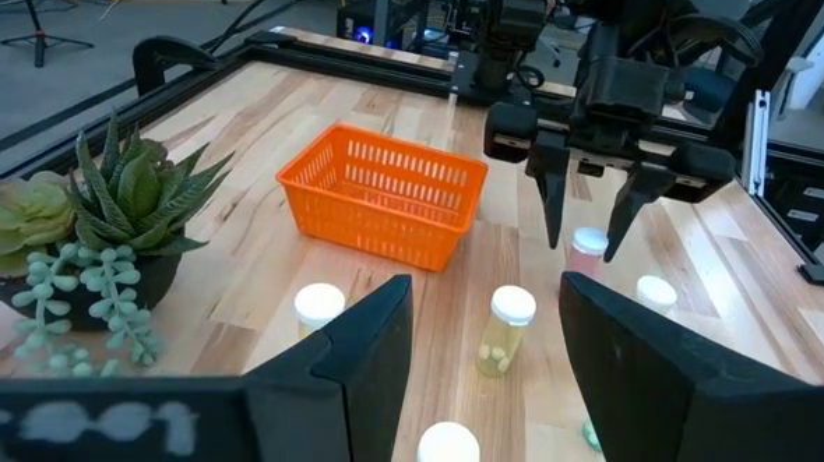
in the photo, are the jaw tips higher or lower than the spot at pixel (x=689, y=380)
higher

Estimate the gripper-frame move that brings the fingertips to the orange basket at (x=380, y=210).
62 millimetres to the left, 55 millimetres down and 217 millimetres forward

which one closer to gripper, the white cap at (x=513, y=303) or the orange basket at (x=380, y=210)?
the white cap

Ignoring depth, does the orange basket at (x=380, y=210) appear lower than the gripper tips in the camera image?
no

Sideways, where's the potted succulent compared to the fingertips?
195 millimetres to the left

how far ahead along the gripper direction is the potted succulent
116 millimetres

